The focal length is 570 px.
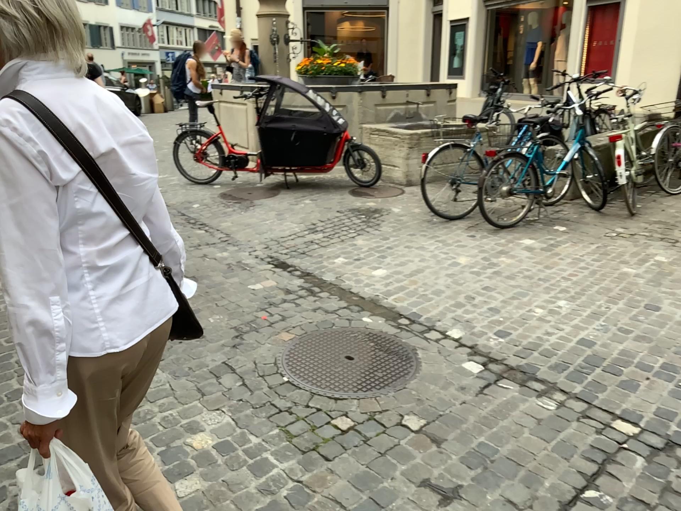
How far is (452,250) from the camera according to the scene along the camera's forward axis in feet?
14.7

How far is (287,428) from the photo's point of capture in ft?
7.62

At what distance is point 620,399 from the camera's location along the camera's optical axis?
2.56m

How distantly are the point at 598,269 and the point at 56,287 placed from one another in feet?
12.4

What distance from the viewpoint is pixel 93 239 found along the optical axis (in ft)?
3.65

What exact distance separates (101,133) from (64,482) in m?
0.70

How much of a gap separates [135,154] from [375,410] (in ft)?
5.51

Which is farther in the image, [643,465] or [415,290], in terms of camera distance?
[415,290]

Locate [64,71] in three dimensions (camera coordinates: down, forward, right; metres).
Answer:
(-0.36, 1.10, -0.53)

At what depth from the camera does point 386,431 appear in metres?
2.31

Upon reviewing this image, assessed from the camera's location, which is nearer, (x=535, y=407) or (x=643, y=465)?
(x=643, y=465)

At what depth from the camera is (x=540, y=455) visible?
2.18 m

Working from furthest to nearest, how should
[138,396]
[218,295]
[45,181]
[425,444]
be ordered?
[218,295], [425,444], [138,396], [45,181]

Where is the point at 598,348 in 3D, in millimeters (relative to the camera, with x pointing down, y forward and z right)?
(490, 2990, 1393)

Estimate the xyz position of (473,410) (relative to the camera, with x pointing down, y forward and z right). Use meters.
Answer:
(0.67, 2.48, 0.61)

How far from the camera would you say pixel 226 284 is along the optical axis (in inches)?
154

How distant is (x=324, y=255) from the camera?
4.49 meters

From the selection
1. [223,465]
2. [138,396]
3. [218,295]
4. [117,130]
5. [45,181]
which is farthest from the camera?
[218,295]

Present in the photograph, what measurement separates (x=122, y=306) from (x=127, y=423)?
440 mm

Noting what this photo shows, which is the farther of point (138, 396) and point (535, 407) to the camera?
point (535, 407)

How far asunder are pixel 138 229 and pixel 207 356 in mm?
1798

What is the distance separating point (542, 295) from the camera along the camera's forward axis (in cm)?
362

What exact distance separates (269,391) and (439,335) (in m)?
1.07
